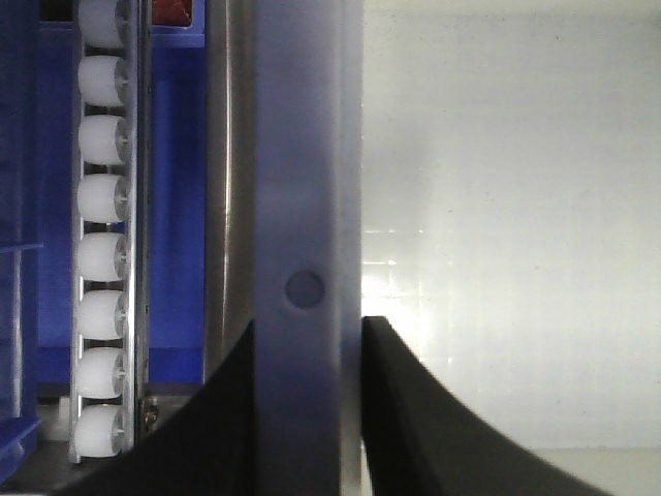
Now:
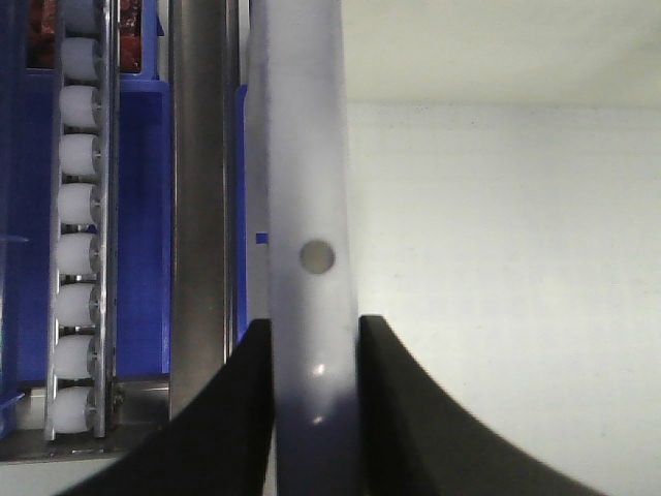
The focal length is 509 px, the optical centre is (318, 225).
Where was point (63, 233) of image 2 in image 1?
[86, 232]
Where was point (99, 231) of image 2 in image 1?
[127, 231]
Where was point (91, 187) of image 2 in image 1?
[116, 179]
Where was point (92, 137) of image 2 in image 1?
[117, 120]
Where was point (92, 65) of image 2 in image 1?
[116, 30]
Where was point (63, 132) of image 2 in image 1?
[84, 113]
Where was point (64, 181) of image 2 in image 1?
[87, 171]
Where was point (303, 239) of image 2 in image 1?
moved
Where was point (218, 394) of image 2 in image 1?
on the gripper
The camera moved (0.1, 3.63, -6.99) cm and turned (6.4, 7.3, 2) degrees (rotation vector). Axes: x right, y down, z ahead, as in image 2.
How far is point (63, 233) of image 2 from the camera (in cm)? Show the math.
Same point in image 1: (86, 232)
Lens distortion: small
Without the rotation = (86, 232) rotated by (-6.4, -7.3, -2) degrees = (1, 302)
Parallax in y = 302 − 233 = 69 px
Pixels from centre = 302 − 225 = 77 px
Depth = (focal length × move down − pixels from centre × move ahead) ÷ parallax = (509 × 3.63 − 77 × (-6.99)) ÷ 69 = (1847.67 − (-538.23)) ÷ 69 = 2385.9 ÷ 69 = 34.6 cm
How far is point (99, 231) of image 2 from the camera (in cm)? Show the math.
Same point in image 1: (127, 231)
Lens distortion: small
Without the rotation = (127, 231) rotated by (-6.4, -7.3, -2) degrees = (48, 299)
Parallax in y = 299 − 231 = 68 px
Pixels from centre = 299 − 225 = 74 px
Depth = (focal length × move down − pixels from centre × move ahead) ÷ parallax = (509 × 3.63 − 74 × (-6.99)) ÷ 68 = (1847.67 − (-517.26)) ÷ 68 = 2364.93 ÷ 68 = 34.8 cm
